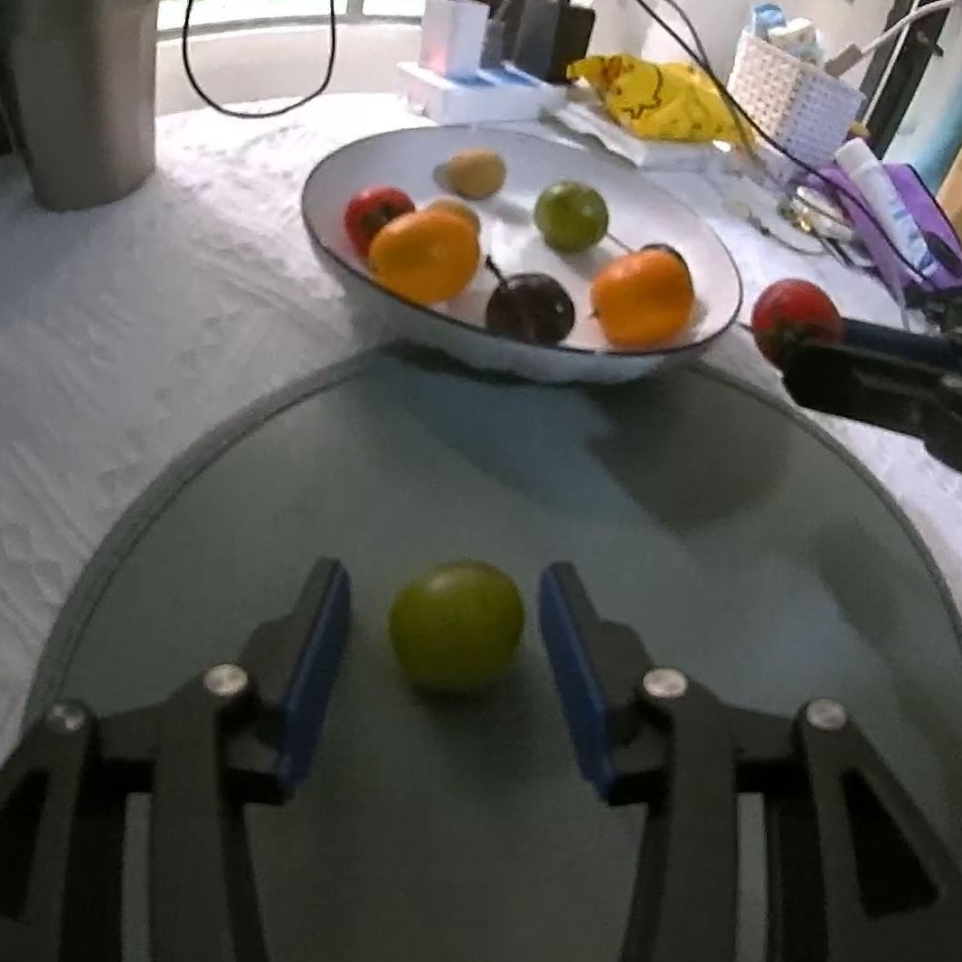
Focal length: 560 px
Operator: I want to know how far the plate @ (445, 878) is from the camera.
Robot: 0.090 meters
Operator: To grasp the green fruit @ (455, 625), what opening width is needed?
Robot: 0.027 meters
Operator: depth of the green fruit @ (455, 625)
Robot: 0.103 meters
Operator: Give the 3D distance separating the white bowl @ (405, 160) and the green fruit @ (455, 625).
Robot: 0.214 meters
